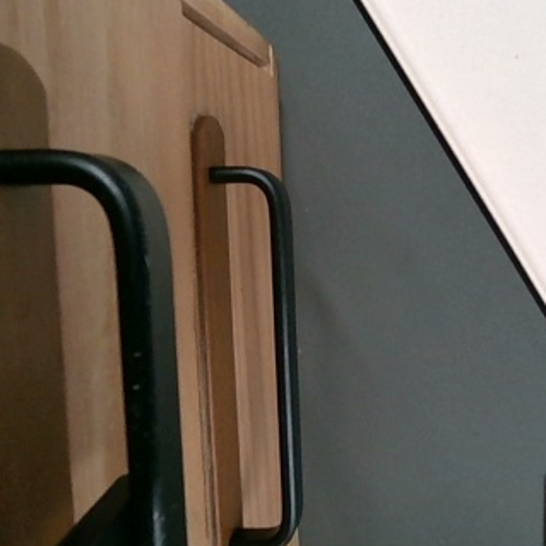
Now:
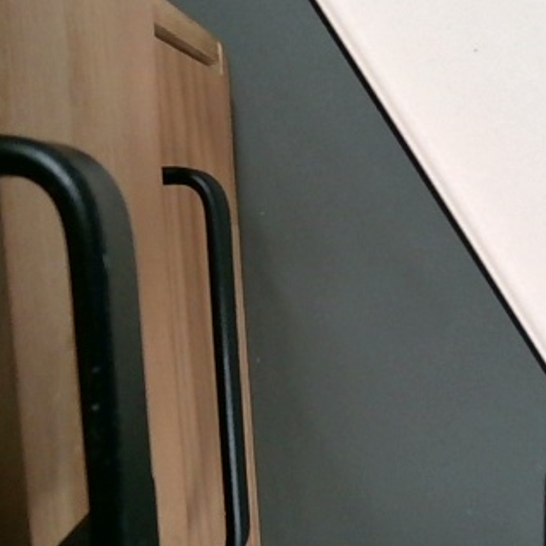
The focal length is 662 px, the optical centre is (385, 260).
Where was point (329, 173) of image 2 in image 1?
[373, 173]
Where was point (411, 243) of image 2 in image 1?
[450, 242]
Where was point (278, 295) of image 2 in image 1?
[320, 289]
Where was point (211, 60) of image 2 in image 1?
[263, 63]
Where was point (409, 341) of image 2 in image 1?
[446, 336]
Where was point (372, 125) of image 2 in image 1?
[415, 128]
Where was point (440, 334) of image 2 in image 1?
[476, 330]
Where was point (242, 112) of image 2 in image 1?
[290, 112]
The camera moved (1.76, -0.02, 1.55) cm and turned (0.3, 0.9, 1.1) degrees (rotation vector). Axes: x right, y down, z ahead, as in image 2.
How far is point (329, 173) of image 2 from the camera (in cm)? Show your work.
Same point in image 1: (373, 173)
Lens distortion: small
With the camera's turn undone = (373, 173) rotated by (-0.3, -0.9, -1.1) degrees = (361, 177)
Disparity in x = 361 - 329 = 32 px
Pixels from centre = 361 - 385 = -24 px
Depth = (focal length × move right - pixels from centre × move ahead) / disparity = (662 × 1.76 - (-24) × 1.55) / 32 = (1165.12 - (-37.2)) / 32 = 1202.32 / 32 = 37.6 cm
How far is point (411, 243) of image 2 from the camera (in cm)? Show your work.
Same point in image 1: (450, 242)
Lens distortion: small
With the camera's turn undone = (450, 242) rotated by (-0.3, -0.9, -1.1) degrees = (439, 244)
Disparity in x = 439 - 411 = 28 px
Pixels from centre = 439 - 385 = 54 px
Depth = (focal length × move right - pixels from centre × move ahead) / disparity = (662 × 1.76 - 54 × 1.55) / 28 = (1165.12 - 83.7) / 28 = 1081.42 / 28 = 38.6 cm
